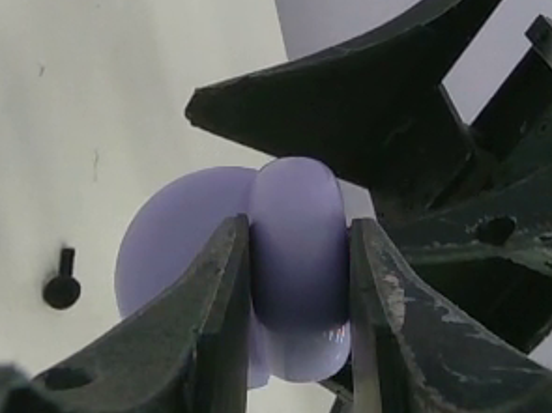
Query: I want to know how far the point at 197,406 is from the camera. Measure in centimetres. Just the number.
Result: 7.4
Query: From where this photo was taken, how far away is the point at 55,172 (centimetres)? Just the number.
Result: 35.3
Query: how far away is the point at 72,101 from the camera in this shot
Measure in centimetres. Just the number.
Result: 37.2
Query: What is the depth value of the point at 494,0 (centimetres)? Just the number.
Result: 24.1
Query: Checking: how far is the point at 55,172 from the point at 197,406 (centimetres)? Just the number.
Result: 29.7
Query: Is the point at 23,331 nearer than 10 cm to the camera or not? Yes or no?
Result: No
